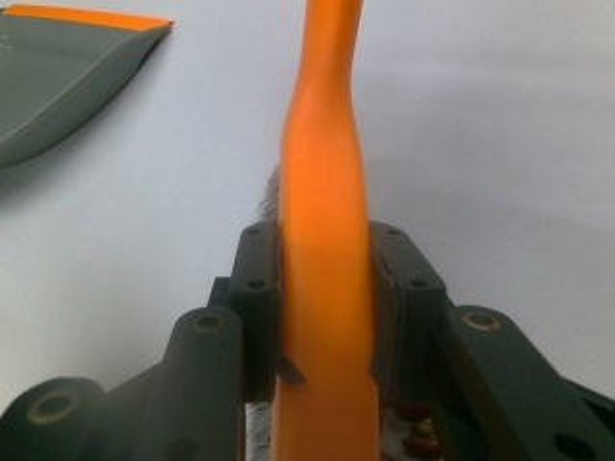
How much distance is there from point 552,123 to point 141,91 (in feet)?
0.67

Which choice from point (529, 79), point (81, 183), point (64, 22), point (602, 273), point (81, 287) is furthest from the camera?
point (64, 22)

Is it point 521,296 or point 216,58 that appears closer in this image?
point 521,296

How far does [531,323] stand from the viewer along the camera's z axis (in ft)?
0.44

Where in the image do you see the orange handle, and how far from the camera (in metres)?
(325, 239), 0.087 metres

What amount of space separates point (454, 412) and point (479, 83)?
0.14m

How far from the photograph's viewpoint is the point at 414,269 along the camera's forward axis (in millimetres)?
81

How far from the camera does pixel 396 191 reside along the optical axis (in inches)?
6.48

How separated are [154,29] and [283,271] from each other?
212 mm

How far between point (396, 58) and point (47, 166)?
20.1 centimetres

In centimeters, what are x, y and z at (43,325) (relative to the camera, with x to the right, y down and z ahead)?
(-12.5, 4.5, 19.0)

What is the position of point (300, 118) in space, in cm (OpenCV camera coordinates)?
(-0.2, -2.4, 9.0)

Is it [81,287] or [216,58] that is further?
[216,58]

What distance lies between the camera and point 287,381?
8.1 cm

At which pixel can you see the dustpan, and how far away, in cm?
(0, 81), 27.9 cm

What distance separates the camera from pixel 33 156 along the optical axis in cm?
23.8

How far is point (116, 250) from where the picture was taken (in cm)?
19.5

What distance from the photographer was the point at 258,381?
77 millimetres

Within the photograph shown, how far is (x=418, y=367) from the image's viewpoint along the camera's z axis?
0.08m
